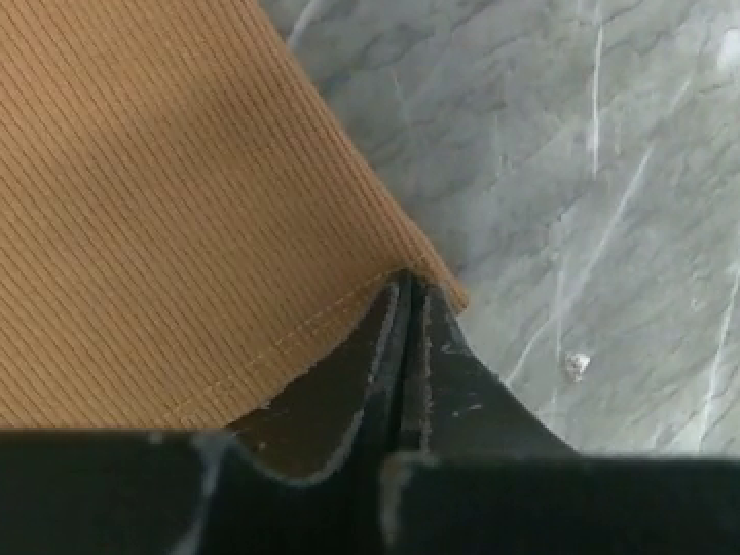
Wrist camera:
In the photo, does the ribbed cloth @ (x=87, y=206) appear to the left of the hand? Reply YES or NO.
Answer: YES
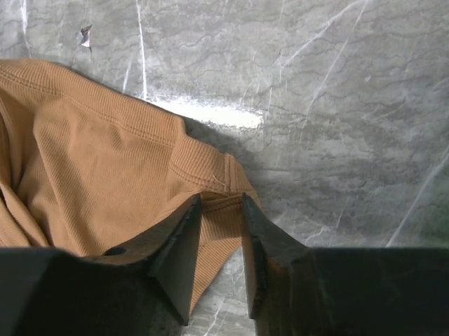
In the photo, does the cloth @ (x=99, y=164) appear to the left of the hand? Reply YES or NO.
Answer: YES
